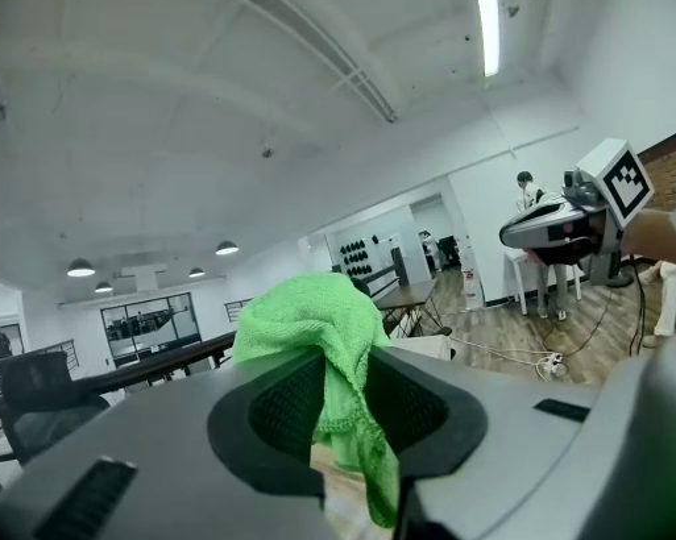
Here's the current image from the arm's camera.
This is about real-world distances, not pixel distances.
Question: Can you estimate how far the point at <278, 195> is from the point at <311, 75>?
Answer: 9.3 ft

Question: In three-dimensional space, how far apart are the point at <377, 182> and the point at <285, 75>?
Answer: 7.2 ft

Question: Find the distance between the point at <377, 182> and the camera.
Answer: 10.6 ft

Question: Say the depth of the point at <348, 402>.
Answer: 0.3 ft

Question: Need the farther of the point at <278, 195> and the point at <311, 75> from the camera.
Answer: The point at <278, 195>

Question: From this vantage point, how far off is the point at <258, 70>?
Answer: 5.2 ft

Question: How far does the point at <218, 123> lie from the point of view of this shot?
Answer: 6.9 ft

Question: distance the point at <258, 70> and the point at <218, 123>
Answer: 3.2 ft

